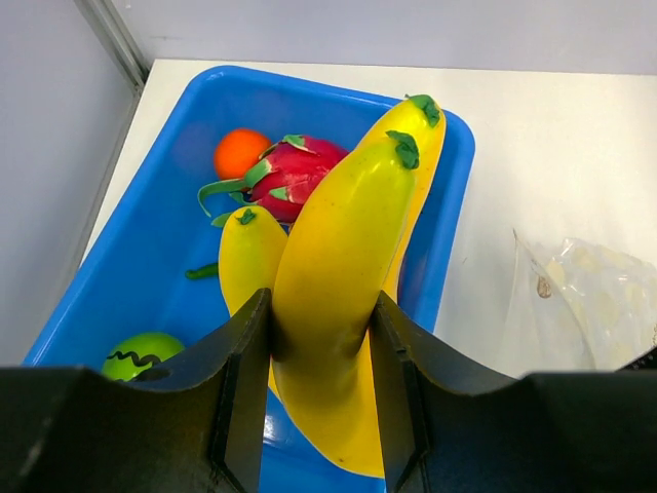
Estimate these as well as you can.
Find the pink-red dragon fruit. Give the pixel, then the depth in cm. -> (298, 177), 41.9 cm
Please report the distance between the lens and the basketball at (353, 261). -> No basketball in view, so I can't say.
What's the camera depth reading for the blue bin at (154, 236)? -> 40.8 cm
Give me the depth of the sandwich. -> I can't tell, because I don't see any sandwich.
How far is the point at (100, 273) from me, looking through this camera? -> 35.7 cm
